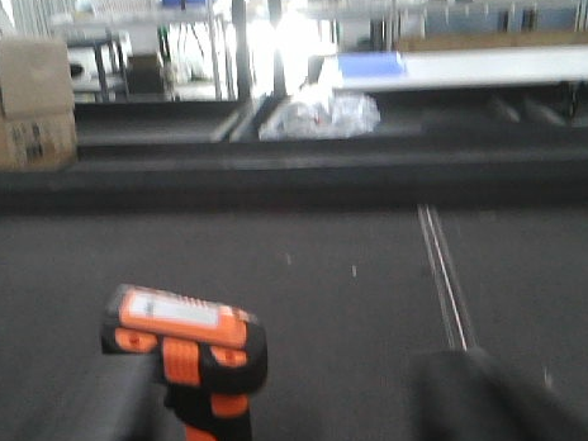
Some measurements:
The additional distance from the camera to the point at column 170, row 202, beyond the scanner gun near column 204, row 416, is 62.3 cm.
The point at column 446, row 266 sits 80.3 cm from the camera.
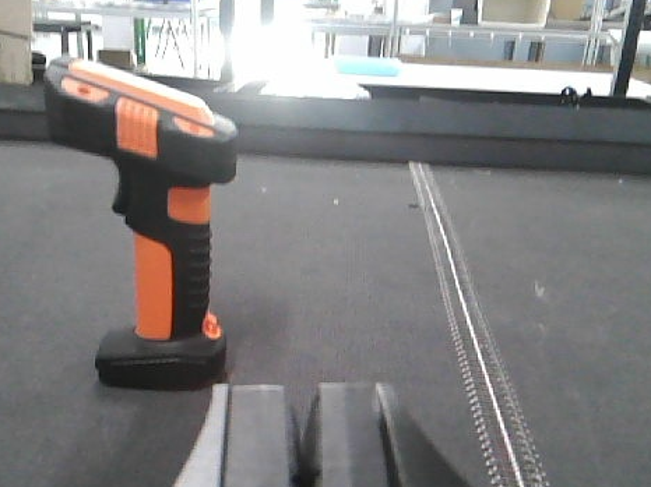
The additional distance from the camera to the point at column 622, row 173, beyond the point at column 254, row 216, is 23.8 cm.
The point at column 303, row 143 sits 98.9 cm from the camera.
